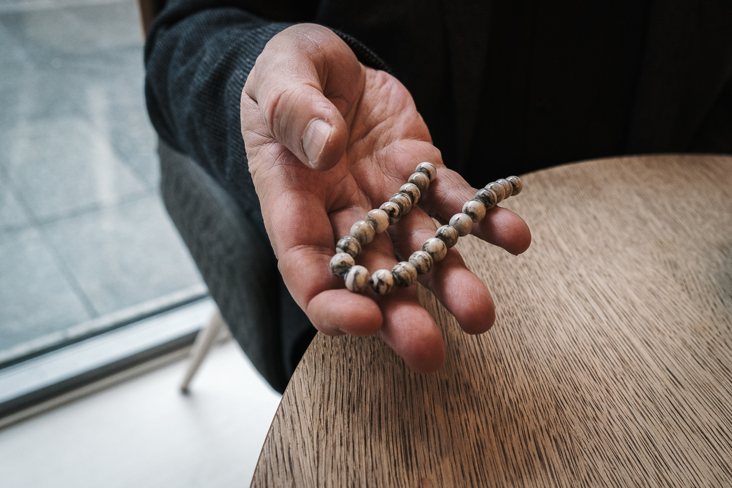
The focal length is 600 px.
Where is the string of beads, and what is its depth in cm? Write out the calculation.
Location: (430, 246)
Edge pixels: (334, 274), (517, 177)
Span in pixels = √((517 − 334)² + (274 − 177)²) = 207 px
True span ≈ 10.6 cm
Distance from the camera = focal length × true span ÷ span in pixels = 600 × 10.6 ÷ 207 = 30.7 cm
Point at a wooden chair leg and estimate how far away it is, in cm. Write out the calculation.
Location: (202, 347)
Edge pixels: (180, 391), (219, 312)
Span in pixels = √((219 − 180)² + (391 − 312)²) = 88 px
True span ≈ 9.8 cm
Distance from the camera = focal length × true span ÷ span in pixels = 600 × 9.8 ÷ 88 = 66.8 cm
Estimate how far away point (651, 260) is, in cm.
35.5
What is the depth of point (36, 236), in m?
0.724
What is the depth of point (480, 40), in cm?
50.7
